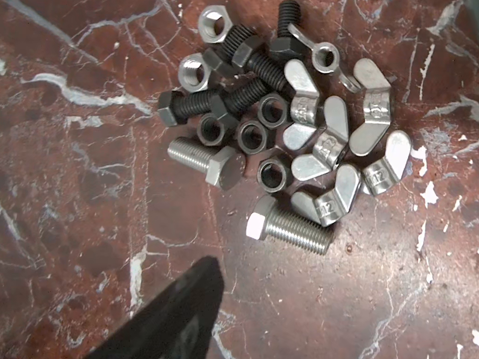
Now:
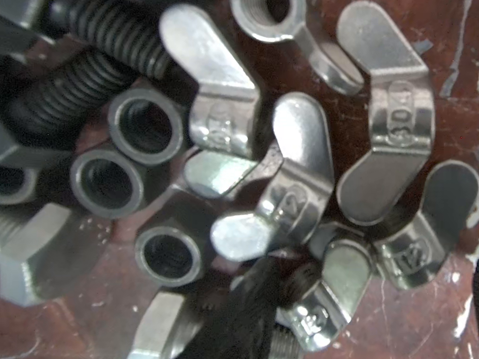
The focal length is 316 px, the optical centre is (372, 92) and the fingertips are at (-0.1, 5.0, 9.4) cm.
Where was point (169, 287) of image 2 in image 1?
[270, 192]
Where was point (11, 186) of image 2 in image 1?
[213, 137]
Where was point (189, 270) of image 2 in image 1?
[280, 183]
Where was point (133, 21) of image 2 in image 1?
[274, 66]
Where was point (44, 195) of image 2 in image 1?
[223, 144]
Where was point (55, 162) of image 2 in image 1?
[233, 126]
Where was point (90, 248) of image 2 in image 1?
[235, 174]
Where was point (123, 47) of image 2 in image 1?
[269, 77]
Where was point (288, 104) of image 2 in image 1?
[330, 100]
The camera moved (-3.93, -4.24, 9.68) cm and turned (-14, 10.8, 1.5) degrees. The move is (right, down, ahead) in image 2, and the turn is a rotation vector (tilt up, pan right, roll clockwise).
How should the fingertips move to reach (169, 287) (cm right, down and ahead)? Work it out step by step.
In image 1: (270, 192)
Lens distortion: small
Corrected for the turn = (270, 192) rotated by (14, -10.8, -1.5) degrees = (208, 120)
Shift in y = 120 - 287 = -167 px
Pixels from centre = 120 - 92 = 28 px
Depth = (focal length · move down - pixels from centre · move ahead) / shift = (316 · (-4.24) - 28 · 9.68) / (-167) = (-1339.84 - 271.04) / (-167) = -1610.88 / (-167) = 9.6 cm
Right of the camera ≈ -6.2 cm
Down from the camera ≈ 5.6 cm
From the fingertips = (right, down, depth) - fingertips = (-6.2, 5.6, 9.6) - (-0.1, 5.0, 9.4) = (-6.1, 0.6, 0.2) cm
Between the fingers? no
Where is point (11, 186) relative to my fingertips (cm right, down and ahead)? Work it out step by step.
In image 1: (213, 137)
Lens distortion: small
Corrected for the turn = (213, 137) rotated by (14, -10.8, -1.5) degrees = (131, 65)
Shift in y = 65 - 186 = -121 px
Pixels from centre = 65 - 92 = -27 px
Depth = (focal length · move down - pixels from centre · move ahead) / shift = (316 · (-4.24) - (-27) · 9.68) / (-121) = (-1339.84 - (-261.36)) / (-121) = -1078.48 / (-121) = 8.9 cm
Right of the camera ≈ -10.3 cm
Down from the camera ≈ 2.5 cm
From the fingertips = (right, down, depth) - fingertips = (-10.3, 2.5, 8.9) - (-0.1, 5.0, 9.4) = (-10.2, -2.5, -0.5) cm
Between the fingers? no
